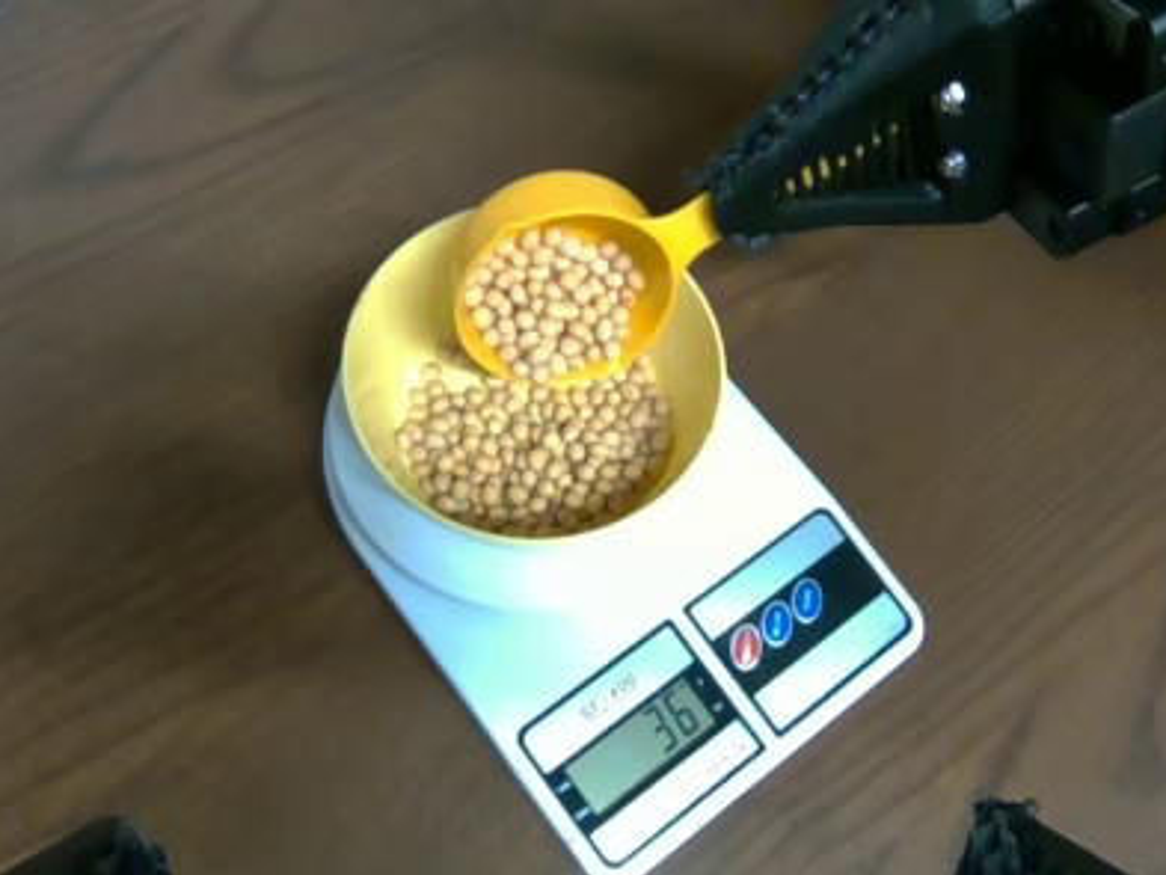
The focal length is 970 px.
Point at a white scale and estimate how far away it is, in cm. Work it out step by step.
Location: (651, 668)
Edges: (443, 665), (766, 423)
Size in the image = sqrt((766 - 443)**2 + (665 - 423)**2) = 404 px
Actual size ~ 15.0 cm
Distance = focal length * actual size / size in the image = 970 * 15.0 / 404 = 36.0 cm
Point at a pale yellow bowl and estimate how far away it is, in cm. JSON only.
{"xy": [399, 339], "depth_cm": 32.2}
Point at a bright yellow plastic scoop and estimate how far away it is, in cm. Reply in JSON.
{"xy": [565, 197], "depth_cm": 26.0}
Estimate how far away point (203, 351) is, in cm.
38.9
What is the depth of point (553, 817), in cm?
31.7
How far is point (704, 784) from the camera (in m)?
0.327
